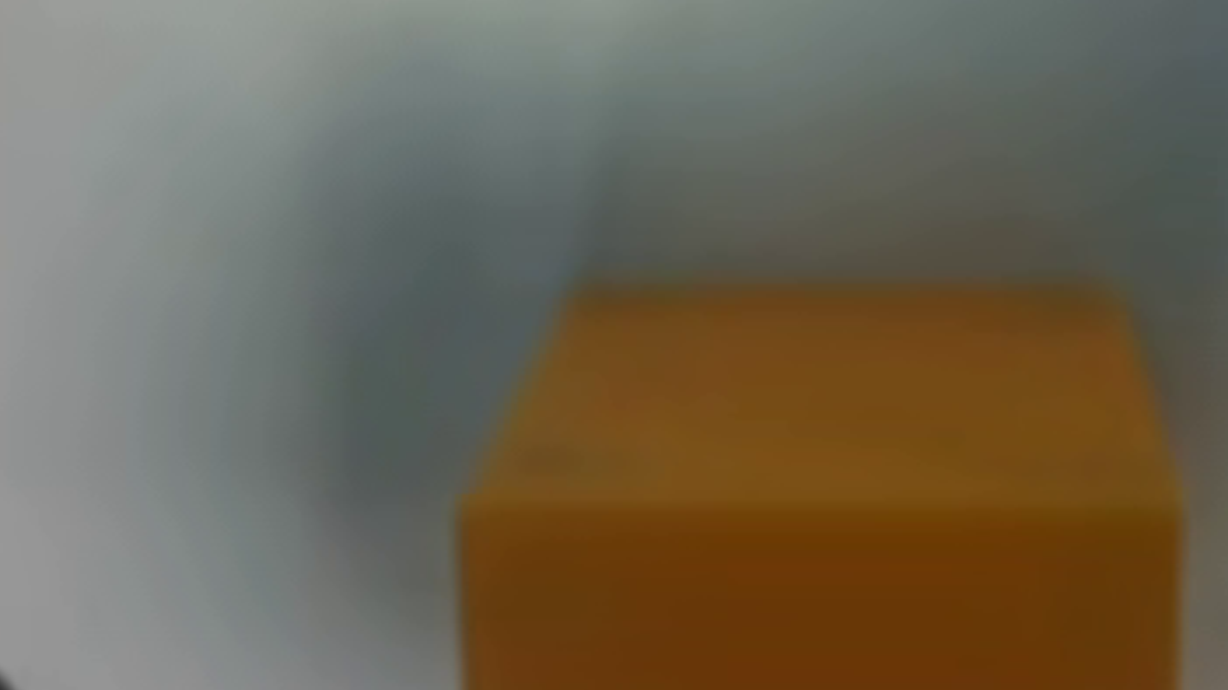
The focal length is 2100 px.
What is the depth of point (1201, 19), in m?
0.142
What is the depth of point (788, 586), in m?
0.115
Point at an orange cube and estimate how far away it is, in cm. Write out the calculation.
Pixel: (820, 670)
Opposite edges: (463, 670), (1180, 670)
Apparent size = 1180 − 463 = 717 px
Actual size ≈ 3.9 cm
Distance = focal length × actual size ÷ apparent size = 2100 × 3.9 ÷ 717 = 11.4 cm
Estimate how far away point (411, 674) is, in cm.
15.8
